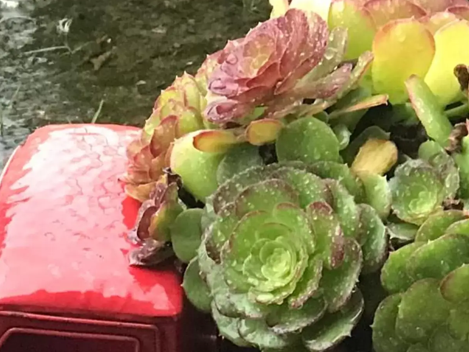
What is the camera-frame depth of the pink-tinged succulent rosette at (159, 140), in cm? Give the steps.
Edges: (203, 91), (126, 187)
Real size across the view ≈ 4.9 cm
Size in the image = √((203 − 126)² + (187 − 91)²) = 123 px
Focal length ≈ 1430 px
Depth = focal length × real size / size in the image = 1430 × 4.9 / 123 = 57.0 cm
